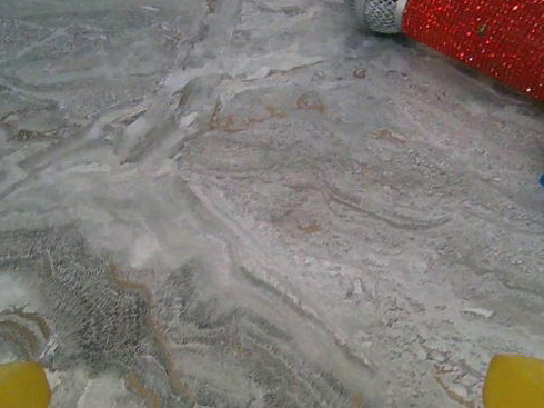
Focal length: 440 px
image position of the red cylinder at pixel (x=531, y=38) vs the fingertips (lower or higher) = higher
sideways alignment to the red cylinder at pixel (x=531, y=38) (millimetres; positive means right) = 114
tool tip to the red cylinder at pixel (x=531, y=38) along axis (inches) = 5.2
